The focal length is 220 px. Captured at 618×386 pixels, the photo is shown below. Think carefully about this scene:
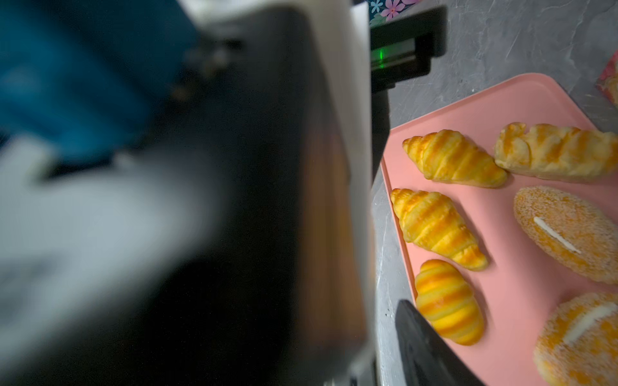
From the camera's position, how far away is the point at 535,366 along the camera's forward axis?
236mm

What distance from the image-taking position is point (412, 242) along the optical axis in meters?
0.318

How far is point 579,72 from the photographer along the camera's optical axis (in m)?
0.318

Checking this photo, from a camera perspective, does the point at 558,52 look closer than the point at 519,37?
Yes

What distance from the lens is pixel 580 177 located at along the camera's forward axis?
0.256 meters

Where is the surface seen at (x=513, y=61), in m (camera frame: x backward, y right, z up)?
(-0.369, 0.324, 0.199)

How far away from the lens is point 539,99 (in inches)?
12.84

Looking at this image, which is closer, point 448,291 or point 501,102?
point 448,291

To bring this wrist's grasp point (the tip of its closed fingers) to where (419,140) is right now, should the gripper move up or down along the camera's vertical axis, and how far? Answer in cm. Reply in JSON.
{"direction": "up", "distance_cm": 12.1}

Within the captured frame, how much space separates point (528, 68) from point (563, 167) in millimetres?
192

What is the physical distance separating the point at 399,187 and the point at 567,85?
275 millimetres

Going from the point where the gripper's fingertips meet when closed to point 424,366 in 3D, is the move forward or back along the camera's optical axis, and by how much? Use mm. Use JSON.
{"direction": "back", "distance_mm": 27}

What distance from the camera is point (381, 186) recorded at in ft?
1.321

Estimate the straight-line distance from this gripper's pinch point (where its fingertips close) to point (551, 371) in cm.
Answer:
27.9

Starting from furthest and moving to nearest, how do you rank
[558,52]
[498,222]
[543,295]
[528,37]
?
[528,37] → [558,52] → [498,222] → [543,295]

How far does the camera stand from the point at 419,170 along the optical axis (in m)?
0.376

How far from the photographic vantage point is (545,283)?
255 mm

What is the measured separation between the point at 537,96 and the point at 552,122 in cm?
4.9

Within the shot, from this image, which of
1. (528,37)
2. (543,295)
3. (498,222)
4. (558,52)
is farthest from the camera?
(528,37)

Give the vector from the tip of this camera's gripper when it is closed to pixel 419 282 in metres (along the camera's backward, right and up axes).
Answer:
(-0.195, 0.128, -0.070)

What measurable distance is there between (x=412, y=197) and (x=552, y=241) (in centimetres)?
15.3

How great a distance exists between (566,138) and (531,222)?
0.108m

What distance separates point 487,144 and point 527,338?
9.56 inches

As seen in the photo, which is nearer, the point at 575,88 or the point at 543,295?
the point at 543,295

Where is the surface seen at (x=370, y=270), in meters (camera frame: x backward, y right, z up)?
(-0.068, 0.015, -0.025)

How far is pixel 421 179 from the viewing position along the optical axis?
36.9 cm

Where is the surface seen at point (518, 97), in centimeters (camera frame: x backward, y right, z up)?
(-34.1, 30.6, 13.1)
